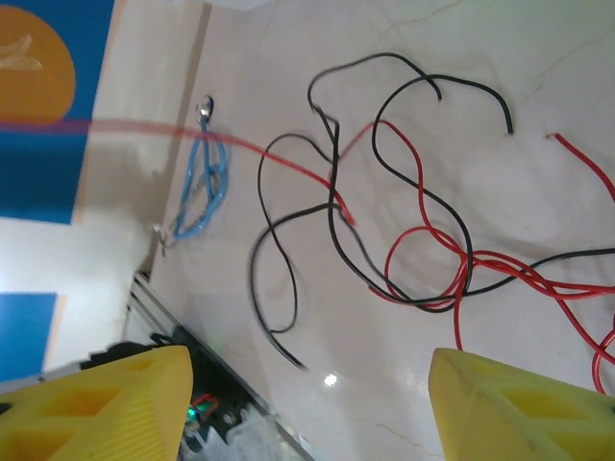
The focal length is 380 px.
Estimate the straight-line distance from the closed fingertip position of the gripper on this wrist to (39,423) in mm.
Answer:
56

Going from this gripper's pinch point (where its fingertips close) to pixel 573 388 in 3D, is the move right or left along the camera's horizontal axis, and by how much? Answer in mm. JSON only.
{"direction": "right", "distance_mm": 49}

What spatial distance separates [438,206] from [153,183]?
58.2 centimetres

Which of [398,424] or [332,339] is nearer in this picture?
[398,424]

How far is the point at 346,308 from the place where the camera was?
0.354 meters

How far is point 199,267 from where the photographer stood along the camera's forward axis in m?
0.563

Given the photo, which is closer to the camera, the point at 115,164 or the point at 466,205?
the point at 466,205

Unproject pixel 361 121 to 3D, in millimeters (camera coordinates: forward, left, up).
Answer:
(367, -55, 106)

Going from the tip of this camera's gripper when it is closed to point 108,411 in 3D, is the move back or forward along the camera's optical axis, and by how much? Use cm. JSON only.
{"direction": "back", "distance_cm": 3.2}

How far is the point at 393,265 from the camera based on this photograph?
1.060ft

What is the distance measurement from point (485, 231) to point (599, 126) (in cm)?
9.2

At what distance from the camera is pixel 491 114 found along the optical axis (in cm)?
27.8

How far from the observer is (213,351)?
0.509 metres

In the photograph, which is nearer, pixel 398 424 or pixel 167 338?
pixel 398 424

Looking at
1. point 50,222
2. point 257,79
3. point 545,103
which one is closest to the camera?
point 545,103

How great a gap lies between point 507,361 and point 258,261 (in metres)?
0.289

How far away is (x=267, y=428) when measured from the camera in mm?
400

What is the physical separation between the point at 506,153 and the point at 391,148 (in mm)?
99

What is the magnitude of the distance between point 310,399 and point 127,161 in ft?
1.752

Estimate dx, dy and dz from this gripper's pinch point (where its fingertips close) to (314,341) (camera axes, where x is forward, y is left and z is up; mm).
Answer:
(284, -8, -77)

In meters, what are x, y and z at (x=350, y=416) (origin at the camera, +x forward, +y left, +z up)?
(0.337, -0.040, -0.167)

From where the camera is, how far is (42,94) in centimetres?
57.3

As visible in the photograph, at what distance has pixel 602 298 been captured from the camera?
219 mm

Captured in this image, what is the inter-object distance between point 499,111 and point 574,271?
122 millimetres

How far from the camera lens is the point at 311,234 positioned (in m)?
0.399

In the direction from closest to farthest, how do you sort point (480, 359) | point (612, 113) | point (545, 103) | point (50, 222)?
point (480, 359)
point (612, 113)
point (545, 103)
point (50, 222)

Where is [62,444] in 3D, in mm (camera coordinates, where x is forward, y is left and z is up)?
(57, 37, -33)
